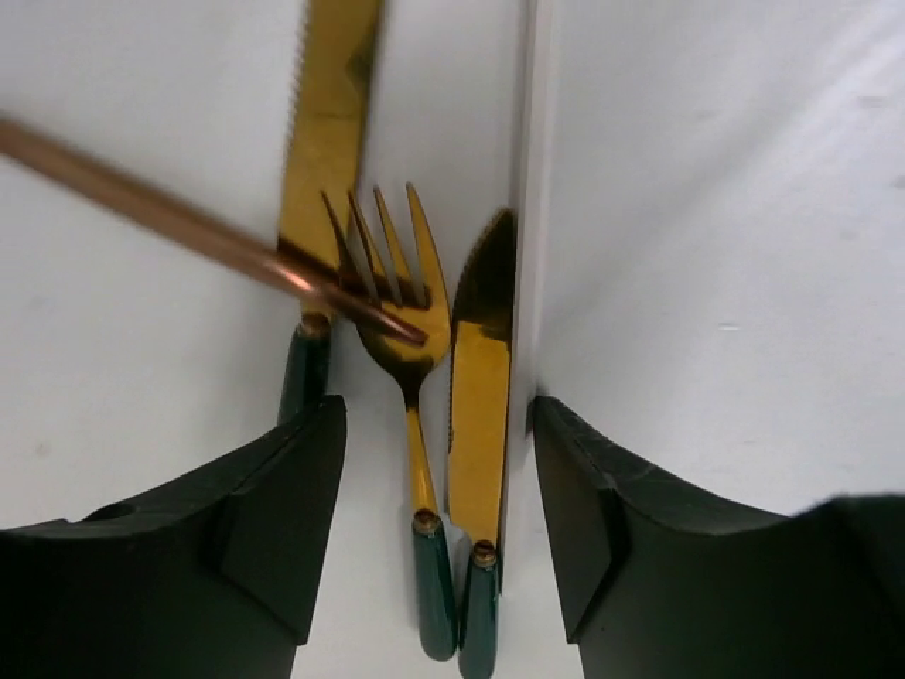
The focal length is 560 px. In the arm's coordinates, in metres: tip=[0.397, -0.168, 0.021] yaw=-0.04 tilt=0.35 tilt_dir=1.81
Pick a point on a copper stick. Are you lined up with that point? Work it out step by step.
Copper stick: at (161, 212)
Where the gripper would land: (435, 403)
Gap right in the image ≈ -0.060 m
Gap up in the image ≈ 0.054 m
Image right, in the arm's axes = (cos(yaw), sin(yaw)) = (cos(-0.04), sin(-0.04)) = (0.999, -0.040)
Image up, in the arm's axes = (-sin(yaw), cos(yaw)) = (0.040, 0.999)
Move = gap right · image right + gap up · image up = -0.060 · (0.999, -0.040) + 0.054 · (0.040, 0.999) = (-0.058, 0.056) m
Goal = tip + move = (0.397, -0.168) + (-0.058, 0.056) = (0.339, -0.112) m
Distance to move = √((-0.058)² + 0.056²) = 0.081 m
Lined up (within 0.02 m)? 0.081 ≥ 0.02, so no
